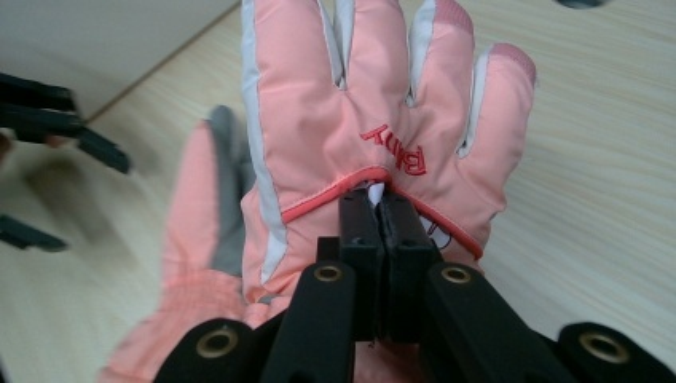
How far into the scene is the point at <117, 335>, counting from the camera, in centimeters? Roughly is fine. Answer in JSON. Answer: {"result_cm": 23}
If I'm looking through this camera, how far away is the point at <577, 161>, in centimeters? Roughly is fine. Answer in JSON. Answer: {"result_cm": 23}
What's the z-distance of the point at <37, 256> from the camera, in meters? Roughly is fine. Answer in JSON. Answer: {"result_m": 0.27}
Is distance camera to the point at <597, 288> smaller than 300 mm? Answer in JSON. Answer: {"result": true}
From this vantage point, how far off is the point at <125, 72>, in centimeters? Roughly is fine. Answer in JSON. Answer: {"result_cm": 34}
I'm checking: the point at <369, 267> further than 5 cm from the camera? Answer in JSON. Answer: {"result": true}
